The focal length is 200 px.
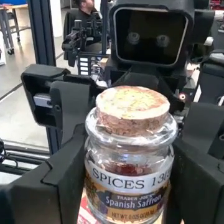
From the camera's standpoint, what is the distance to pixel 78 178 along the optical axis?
83 millimetres

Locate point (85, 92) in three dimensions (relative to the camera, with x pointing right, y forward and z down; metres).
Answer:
(-0.018, 0.134, -0.013)

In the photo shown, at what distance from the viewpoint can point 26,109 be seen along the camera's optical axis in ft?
8.627

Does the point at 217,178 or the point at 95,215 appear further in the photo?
the point at 95,215

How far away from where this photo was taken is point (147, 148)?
7.7 centimetres

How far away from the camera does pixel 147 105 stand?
3.20 inches

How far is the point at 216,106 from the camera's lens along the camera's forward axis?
12.1 cm

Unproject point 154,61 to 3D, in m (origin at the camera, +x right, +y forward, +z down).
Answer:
(0.031, 0.149, -0.037)

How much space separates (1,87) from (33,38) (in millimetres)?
3161

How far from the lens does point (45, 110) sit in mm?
176

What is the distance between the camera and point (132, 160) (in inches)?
3.07

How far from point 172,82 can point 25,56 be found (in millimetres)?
4943

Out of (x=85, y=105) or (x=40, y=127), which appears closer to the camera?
(x=85, y=105)

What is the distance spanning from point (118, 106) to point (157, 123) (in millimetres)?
16

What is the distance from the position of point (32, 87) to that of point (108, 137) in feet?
0.356

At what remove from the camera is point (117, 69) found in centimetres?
15.2

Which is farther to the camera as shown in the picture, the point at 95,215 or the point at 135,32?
the point at 135,32
